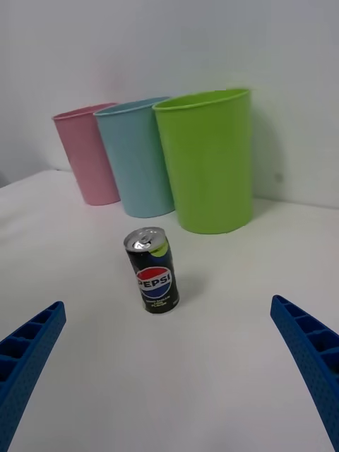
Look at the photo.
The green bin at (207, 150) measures 142 mm across.
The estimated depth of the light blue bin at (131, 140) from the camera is 519 mm.
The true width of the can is 46 mm.
